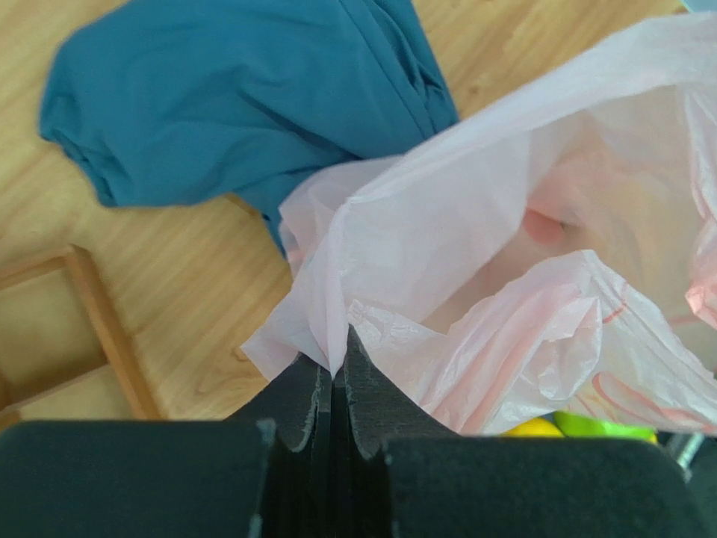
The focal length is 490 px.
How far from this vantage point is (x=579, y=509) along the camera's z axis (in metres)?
0.030

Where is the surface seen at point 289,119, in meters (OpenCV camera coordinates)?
(-0.054, -0.115, 0.373)

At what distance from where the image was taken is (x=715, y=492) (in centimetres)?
50.9

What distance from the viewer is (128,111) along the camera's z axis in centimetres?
32.5

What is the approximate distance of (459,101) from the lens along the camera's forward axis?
46.2 centimetres

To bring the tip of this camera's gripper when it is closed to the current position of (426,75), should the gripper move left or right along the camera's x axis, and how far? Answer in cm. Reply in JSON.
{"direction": "right", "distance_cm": 6.7}

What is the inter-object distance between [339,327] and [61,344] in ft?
1.061

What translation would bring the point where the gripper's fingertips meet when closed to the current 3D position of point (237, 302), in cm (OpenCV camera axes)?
(-9.2, 0.7, 24.4)

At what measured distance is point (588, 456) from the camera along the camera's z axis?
0.033m

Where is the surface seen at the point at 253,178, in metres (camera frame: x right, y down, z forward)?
(-0.081, -0.069, 0.369)

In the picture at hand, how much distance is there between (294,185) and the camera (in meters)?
0.374

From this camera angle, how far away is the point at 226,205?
39.5 centimetres

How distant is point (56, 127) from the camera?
329 millimetres

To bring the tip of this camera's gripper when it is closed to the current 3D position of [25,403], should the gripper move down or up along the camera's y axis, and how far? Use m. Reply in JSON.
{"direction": "down", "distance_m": 0.069}

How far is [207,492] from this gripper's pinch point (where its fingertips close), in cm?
11.9

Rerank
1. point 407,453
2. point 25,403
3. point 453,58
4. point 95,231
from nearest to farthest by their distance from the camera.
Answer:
point 407,453
point 25,403
point 95,231
point 453,58

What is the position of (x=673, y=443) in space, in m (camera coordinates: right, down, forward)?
(0.325, 0.181, 0.510)

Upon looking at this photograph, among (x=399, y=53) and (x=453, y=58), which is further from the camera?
(x=453, y=58)

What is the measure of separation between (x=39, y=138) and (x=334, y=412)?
1.265 feet

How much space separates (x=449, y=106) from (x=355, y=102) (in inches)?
3.87

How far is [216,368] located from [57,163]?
202 millimetres

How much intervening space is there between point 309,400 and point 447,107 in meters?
0.395

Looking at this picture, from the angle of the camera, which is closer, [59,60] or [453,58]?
[59,60]

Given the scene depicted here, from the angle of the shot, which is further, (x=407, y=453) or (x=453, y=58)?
(x=453, y=58)

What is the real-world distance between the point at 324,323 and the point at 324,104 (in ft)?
0.972

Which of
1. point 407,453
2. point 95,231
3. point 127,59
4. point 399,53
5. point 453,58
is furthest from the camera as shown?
point 453,58

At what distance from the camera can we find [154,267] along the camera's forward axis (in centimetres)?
37.7
